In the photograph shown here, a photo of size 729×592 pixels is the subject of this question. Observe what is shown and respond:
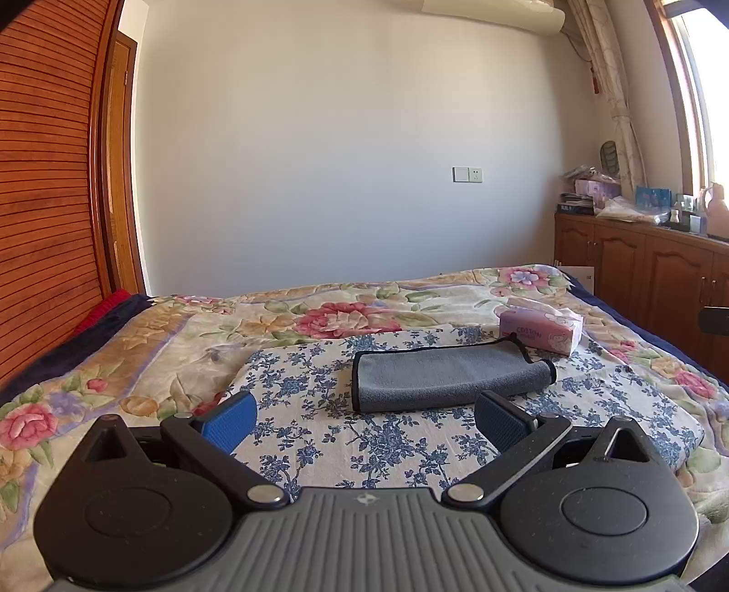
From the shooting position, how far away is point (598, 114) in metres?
1.551

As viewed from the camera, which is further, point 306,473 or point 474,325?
point 474,325

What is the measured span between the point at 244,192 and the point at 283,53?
849 millimetres

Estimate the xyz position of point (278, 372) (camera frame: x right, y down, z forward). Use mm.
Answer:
(-157, 99, 574)

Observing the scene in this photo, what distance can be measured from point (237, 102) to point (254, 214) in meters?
0.666

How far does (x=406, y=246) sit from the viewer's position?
6.033ft

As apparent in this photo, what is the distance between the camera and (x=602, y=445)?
7.1cm

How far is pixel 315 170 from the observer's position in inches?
65.80

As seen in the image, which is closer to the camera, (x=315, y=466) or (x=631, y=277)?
(x=315, y=466)

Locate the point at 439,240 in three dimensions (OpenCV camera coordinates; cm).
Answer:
(39.8, -42.0, 183.7)

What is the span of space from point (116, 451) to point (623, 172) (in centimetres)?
213.5

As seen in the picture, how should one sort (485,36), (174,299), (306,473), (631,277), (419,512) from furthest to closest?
1. (485,36)
2. (631,277)
3. (174,299)
4. (306,473)
5. (419,512)

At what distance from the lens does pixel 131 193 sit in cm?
154.0

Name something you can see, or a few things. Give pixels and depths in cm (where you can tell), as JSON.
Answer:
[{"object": "pink tissue box", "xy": [540, 330], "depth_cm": 57.4}, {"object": "grey towel", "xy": [447, 376]}, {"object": "blue-and-white flowered cloth", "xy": [392, 437], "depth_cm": 38.6}, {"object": "wooden wardrobe", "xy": [50, 219]}]

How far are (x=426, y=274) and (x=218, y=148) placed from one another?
138.8 centimetres

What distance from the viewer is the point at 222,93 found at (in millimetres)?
1463

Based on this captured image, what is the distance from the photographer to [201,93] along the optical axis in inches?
56.91

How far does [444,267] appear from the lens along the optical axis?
1886mm
